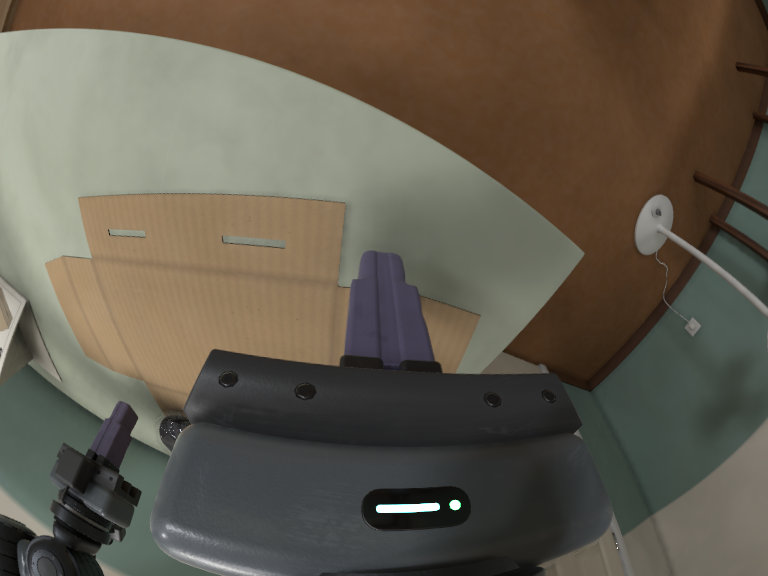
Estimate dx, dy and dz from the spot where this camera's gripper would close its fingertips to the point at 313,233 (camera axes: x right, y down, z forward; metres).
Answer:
(-0.039, -0.026, 0.014)

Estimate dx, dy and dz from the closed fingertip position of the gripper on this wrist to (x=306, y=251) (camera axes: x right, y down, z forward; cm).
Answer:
(-4.4, -1.6, 2.1)

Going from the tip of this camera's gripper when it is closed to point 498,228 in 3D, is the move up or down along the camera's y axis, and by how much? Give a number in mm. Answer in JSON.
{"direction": "up", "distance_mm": 31}

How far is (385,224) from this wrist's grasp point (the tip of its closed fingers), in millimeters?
34

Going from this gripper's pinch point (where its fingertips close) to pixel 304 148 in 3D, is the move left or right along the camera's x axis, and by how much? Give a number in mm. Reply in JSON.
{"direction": "left", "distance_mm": 40}

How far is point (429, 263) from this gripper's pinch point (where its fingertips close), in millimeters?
45

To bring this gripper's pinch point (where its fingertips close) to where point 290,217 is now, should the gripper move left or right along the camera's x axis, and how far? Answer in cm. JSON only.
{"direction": "left", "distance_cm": 5.1}

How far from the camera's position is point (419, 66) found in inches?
28.21

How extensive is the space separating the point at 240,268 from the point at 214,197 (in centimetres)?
5.0

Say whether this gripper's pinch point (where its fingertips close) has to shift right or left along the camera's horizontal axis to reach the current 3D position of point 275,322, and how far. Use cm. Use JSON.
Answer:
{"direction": "left", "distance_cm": 7.6}

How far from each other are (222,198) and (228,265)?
46mm

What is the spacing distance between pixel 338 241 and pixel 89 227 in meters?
0.211

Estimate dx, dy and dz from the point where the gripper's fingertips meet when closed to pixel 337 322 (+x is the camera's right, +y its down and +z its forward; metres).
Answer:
(-0.030, 0.031, 0.051)

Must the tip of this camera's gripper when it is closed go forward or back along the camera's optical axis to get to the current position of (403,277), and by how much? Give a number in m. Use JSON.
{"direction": "back", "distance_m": 0.025}

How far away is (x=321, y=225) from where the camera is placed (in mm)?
165

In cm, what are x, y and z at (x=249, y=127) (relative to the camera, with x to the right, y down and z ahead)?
(-7.3, -8.7, 13.3)

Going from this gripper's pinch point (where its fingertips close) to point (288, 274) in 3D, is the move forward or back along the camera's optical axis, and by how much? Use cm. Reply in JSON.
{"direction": "forward", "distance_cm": 2.9}

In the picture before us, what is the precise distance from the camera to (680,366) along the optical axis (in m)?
1.027

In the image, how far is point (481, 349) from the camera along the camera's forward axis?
0.229m

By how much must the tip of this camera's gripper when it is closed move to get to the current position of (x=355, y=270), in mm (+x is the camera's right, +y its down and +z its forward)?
(-15, -4, 31)
